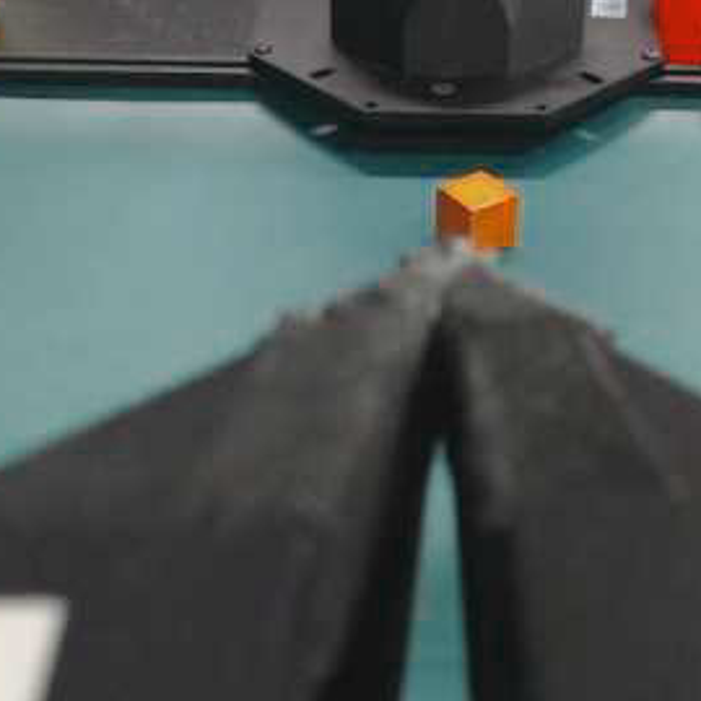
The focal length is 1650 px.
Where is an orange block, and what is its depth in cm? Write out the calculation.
Pixel: (476, 209)
Edge pixels: (437, 211), (517, 211)
Size in the image = 517 - 437 = 80 px
Actual size ≈ 3.4 cm
Distance = focal length * actual size / size in the image = 1650 * 3.4 / 80 = 70.1 cm
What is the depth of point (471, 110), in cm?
77.2
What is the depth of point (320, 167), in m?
0.767
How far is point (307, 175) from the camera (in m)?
0.759
